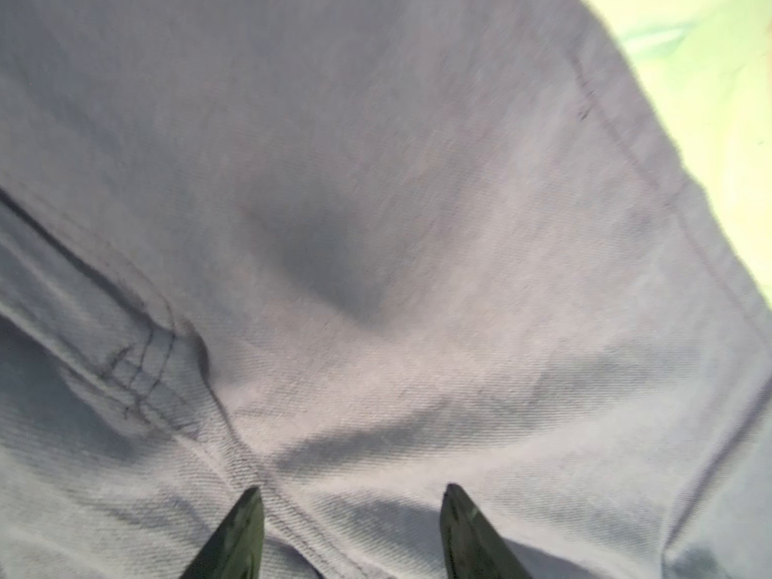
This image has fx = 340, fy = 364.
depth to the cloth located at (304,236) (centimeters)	12.9
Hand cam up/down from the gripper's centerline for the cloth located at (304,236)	up
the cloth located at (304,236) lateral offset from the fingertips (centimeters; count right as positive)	-1.6
